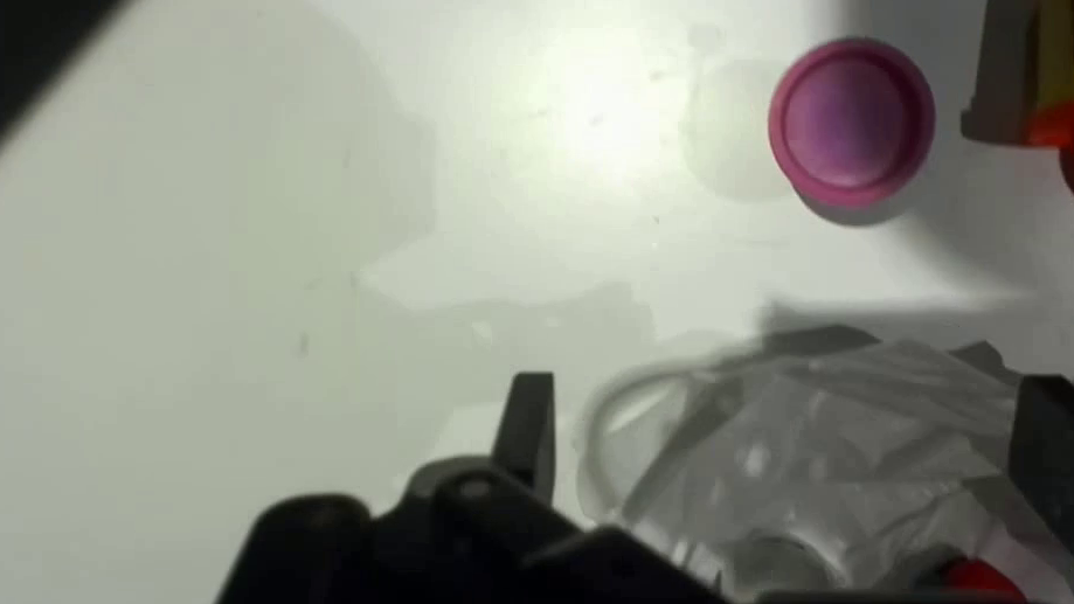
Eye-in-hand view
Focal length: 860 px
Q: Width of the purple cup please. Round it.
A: 0.05 meters
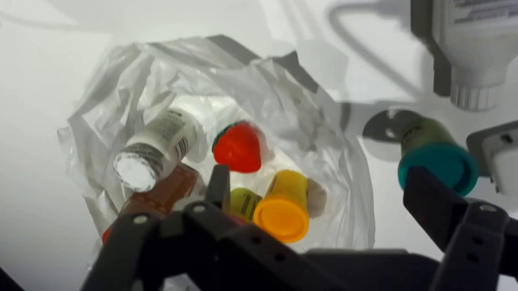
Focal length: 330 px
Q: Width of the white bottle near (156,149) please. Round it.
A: 0.04 meters
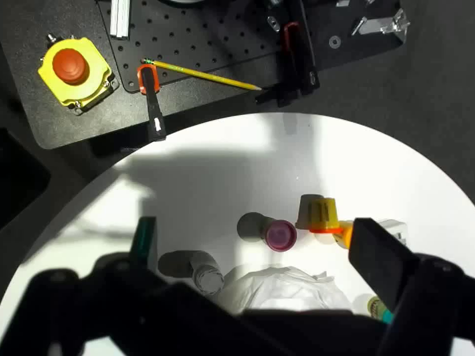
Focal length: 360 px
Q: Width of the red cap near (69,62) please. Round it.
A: 0.04 meters
